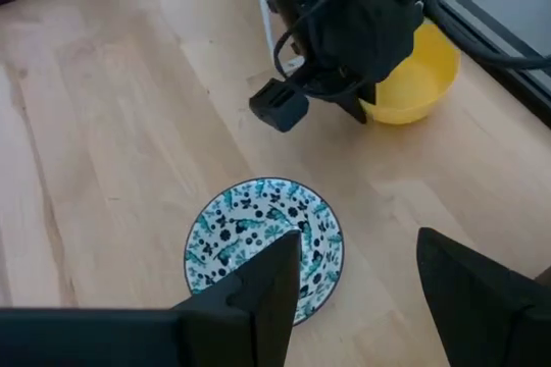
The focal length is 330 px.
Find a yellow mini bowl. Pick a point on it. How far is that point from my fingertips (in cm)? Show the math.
Where the fingertips would meet: pixel (356, 242), depth ≈ 10.9 cm
Yellow mini bowl: pixel (411, 83), depth ≈ 37.7 cm
Forward = object depth - fingertip depth = 37.7 - 10.9 = 26.8 cm
Right of the fingertips ≈ 8.9 cm
Down from the fingertips ≈ -13.6 cm
Total distance = √(forward² + right² + down²) = √(26.8² + 8.9² + (-13.6)²) = 31.3 cm
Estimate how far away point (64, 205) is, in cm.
32.5
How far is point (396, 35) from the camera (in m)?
0.238
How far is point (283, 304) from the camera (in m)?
0.079
